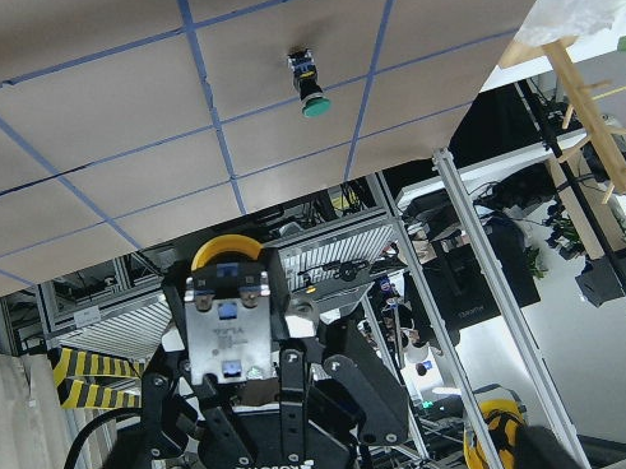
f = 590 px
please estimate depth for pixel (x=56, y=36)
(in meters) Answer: 0.565 meters
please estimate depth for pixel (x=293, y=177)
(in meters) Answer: 1.196 meters
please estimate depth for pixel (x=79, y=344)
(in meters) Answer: 2.059 meters
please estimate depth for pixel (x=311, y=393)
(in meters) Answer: 0.309 meters
